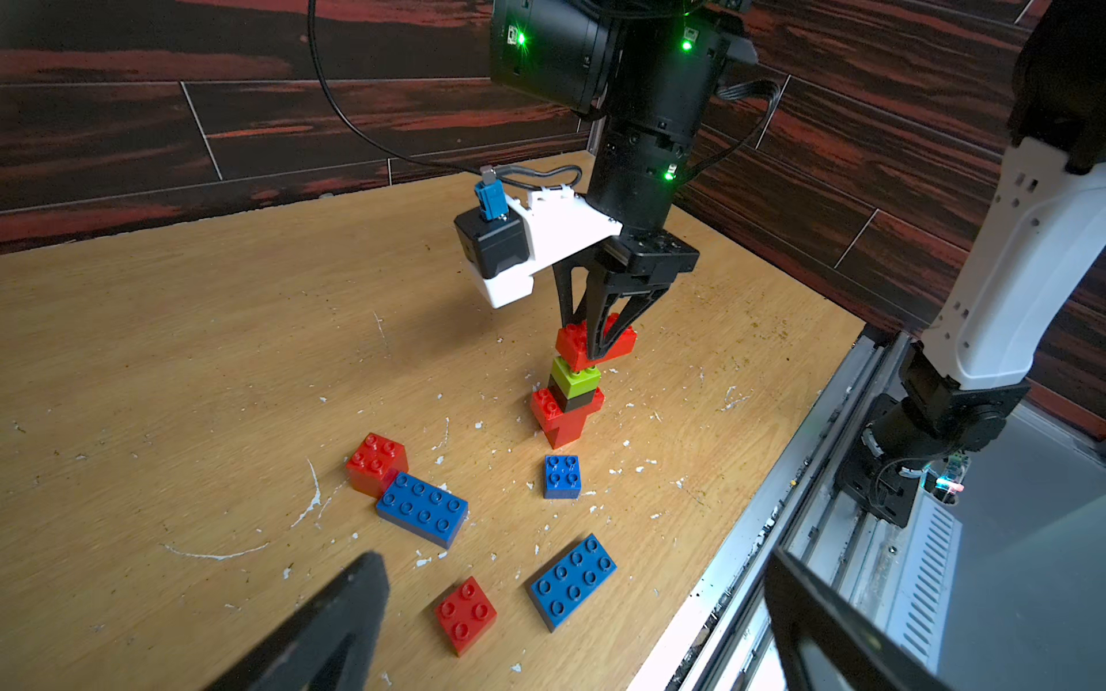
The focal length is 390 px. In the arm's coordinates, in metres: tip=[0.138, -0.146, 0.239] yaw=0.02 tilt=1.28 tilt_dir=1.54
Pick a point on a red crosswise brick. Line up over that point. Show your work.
Red crosswise brick: pixel (547, 411)
Where the gripper would land: below the picture
Offset right in the picture ≈ 0.017 m
Offset up in the picture ≈ 0.177 m
Picture right, in the arm's axes = (cos(yaw), sin(yaw)) = (cos(0.02), sin(0.02)) = (1.000, 0.020)
Picture up, in the arm's axes = (-sin(yaw), cos(yaw)) = (-0.020, 1.000)
Move = offset right · picture right + offset up · picture up = 0.017 · (1.000, 0.020) + 0.177 · (-0.020, 1.000) = (0.013, 0.177) m
Target = tip + move = (0.138, -0.146) + (0.013, 0.177) = (0.151, 0.031) m
Length of the move = √(0.013² + 0.177²) = 0.177 m
Already lined up (within 0.02 m)? 0.177 ≥ 0.02, so no
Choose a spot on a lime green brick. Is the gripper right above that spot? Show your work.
Lime green brick: pixel (574, 377)
Where the gripper would land: below the picture
Offset right in the picture ≈ 0.033 m
Offset up in the picture ≈ 0.181 m
Picture right, in the arm's axes = (cos(yaw), sin(yaw)) = (cos(0.02), sin(0.02)) = (1.000, 0.020)
Picture up, in the arm's axes = (-sin(yaw), cos(yaw)) = (-0.020, 1.000)
Move = offset right · picture right + offset up · picture up = 0.033 · (1.000, 0.020) + 0.181 · (-0.020, 1.000) = (0.029, 0.182) m
Target = tip + move = (0.138, -0.146) + (0.029, 0.182) = (0.167, 0.036) m
Length of the move = √(0.029² + 0.182²) = 0.184 m
Lined up (within 0.02 m)? 0.184 ≥ 0.02, so no
